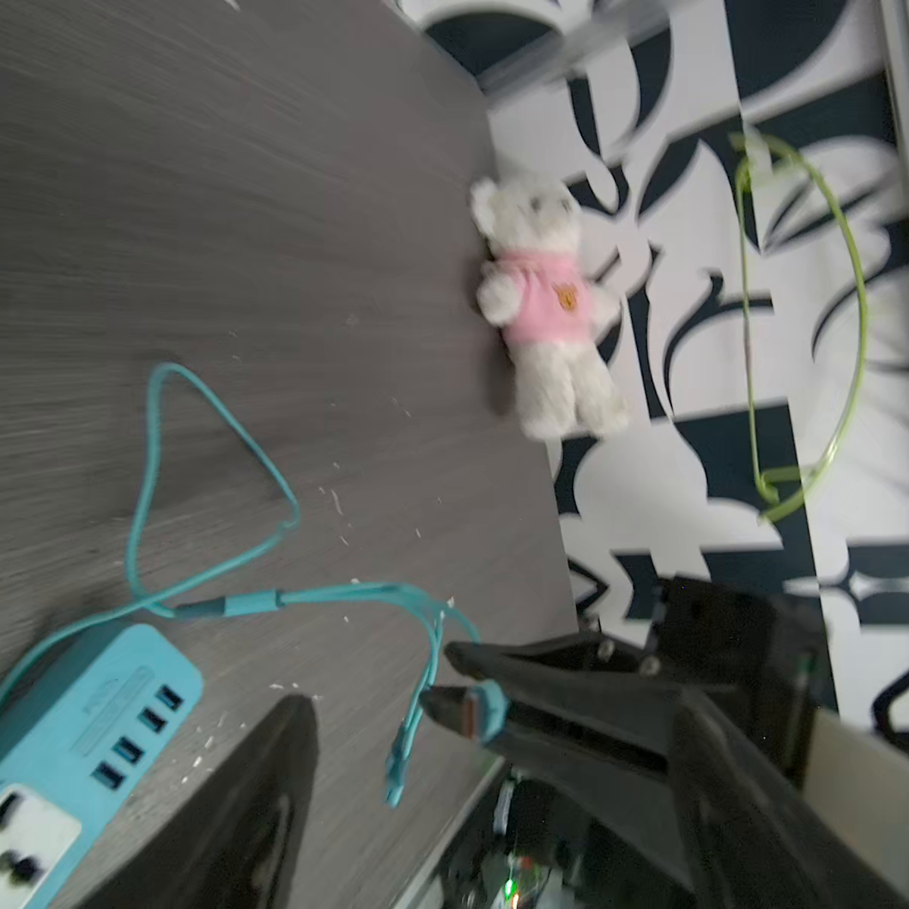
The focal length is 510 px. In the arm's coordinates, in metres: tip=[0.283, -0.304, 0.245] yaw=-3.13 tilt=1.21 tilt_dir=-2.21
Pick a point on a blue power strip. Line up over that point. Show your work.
Blue power strip: at (68, 752)
Spot straight below the gripper: (15, 686)
Gap right in the picture ≈ 0.014 m
Gap up in the picture ≈ -0.021 m
Picture right, in the arm's axes = (cos(yaw), sin(yaw)) = (cos(-3.13), sin(-3.13)) = (-1.000, -0.012)
Picture up, in the arm's axes = (-sin(yaw), cos(yaw)) = (0.012, -1.000)
Move = gap right × picture right + gap up × picture up = 0.014 × (-1.000, -0.012) + (-0.021) × (0.012, -1.000) = (-0.014, 0.021) m
New position = tip + move = (0.283, -0.304) + (-0.014, 0.021) = (0.269, -0.283) m
Length of the move = √((-0.014)² + 0.021²) = 0.025 m
Lined up before moving (within 0.02 m)? 0.025 ≥ 0.02, so no
